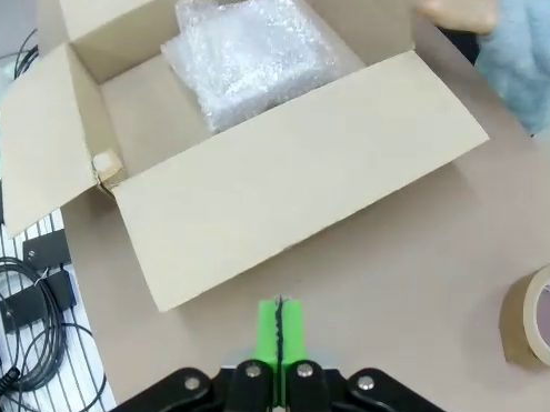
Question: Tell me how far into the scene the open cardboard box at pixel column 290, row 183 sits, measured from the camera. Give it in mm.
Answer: approximately 333 mm

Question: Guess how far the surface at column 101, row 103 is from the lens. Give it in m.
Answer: approximately 0.499 m

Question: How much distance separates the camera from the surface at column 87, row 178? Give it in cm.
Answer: approximately 34.7 cm

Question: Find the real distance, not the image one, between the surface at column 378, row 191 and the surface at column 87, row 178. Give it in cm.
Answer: approximately 26.6 cm

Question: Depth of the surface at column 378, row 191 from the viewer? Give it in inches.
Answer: approximately 12.8 in

